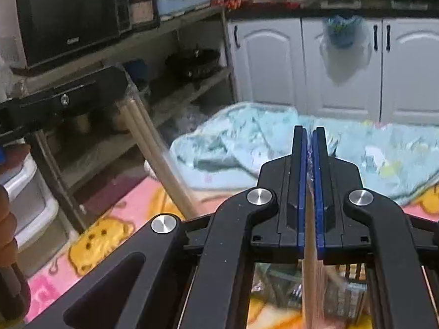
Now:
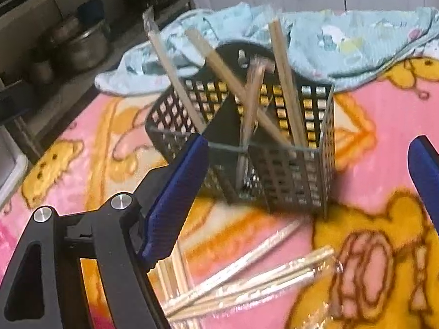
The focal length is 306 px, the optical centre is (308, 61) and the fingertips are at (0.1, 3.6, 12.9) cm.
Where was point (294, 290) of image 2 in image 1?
out of view
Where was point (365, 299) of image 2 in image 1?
out of view
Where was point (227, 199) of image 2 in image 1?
[277, 302]
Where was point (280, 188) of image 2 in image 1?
[322, 300]
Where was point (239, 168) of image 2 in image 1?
[289, 278]
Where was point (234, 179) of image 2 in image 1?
[285, 286]
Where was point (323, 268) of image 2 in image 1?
out of view
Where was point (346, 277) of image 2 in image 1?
out of view
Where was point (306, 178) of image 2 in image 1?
[345, 295]
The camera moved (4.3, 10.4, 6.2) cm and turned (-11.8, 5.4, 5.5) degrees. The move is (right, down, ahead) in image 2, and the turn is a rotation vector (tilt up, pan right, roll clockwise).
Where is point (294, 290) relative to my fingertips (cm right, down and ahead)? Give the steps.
In image 1: out of view, so can't triangulate
Depth by eye ≈ 21.3 cm
Right of the camera ≈ -1.2 cm
Down from the camera ≈ 20.2 cm
Offset = (right, down, depth) − fingertips = (-1.2, 20.2, 21.3) − (0.1, 3.6, 12.9) = (-1.3, 16.6, 8.4) cm
Between the fingers? no
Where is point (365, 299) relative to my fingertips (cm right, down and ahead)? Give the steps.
In image 1: out of view, so can't triangulate
Depth by eye ≈ 19.7 cm
Right of the camera ≈ 4.9 cm
Down from the camera ≈ 20.2 cm
Offset = (right, down, depth) − fingertips = (4.9, 20.2, 19.7) − (0.1, 3.6, 12.9) = (4.8, 16.6, 6.8) cm
Between the fingers? no
